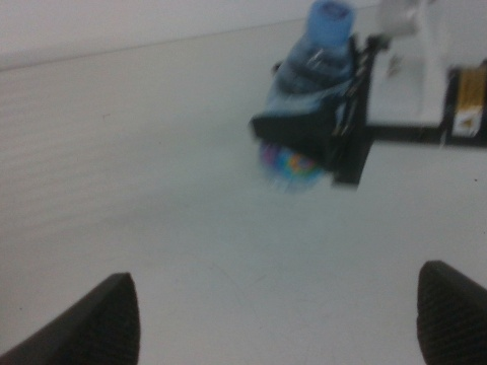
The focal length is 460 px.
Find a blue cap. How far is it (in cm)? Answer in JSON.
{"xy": [332, 15], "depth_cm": 34.7}
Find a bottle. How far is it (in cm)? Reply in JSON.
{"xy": [314, 75], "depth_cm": 35.7}
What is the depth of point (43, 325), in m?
0.368
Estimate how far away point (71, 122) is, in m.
0.518
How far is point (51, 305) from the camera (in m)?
0.379
